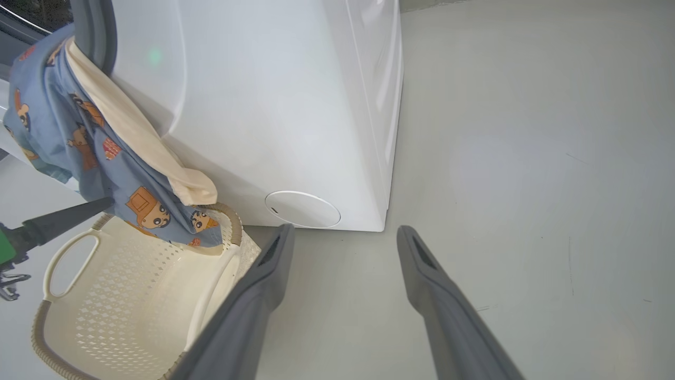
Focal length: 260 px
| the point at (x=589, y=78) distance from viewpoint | 17.5 inches. |
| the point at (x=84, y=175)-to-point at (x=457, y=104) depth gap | 9.9 inches. |
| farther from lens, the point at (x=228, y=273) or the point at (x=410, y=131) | The point at (x=410, y=131). |
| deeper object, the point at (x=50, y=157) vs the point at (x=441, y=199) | The point at (x=441, y=199). |
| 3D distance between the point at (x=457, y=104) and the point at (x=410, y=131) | 4.2 inches. |
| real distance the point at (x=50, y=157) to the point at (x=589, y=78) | 30.7 inches. |
